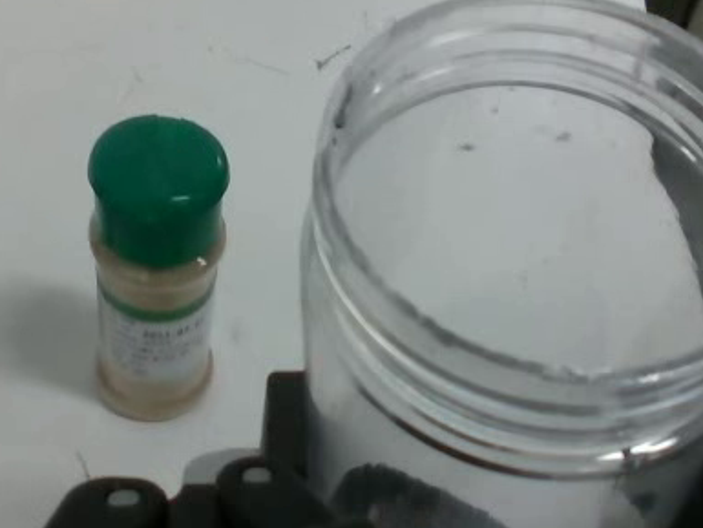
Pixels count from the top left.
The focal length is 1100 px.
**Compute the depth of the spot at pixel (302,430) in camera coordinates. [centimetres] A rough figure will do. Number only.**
17

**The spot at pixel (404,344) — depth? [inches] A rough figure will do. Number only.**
6

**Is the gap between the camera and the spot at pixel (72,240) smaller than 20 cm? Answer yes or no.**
No

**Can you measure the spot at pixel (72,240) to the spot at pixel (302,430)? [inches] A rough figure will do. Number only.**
9

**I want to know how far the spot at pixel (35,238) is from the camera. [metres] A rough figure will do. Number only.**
0.39

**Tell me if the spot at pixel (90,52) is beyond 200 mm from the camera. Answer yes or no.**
Yes

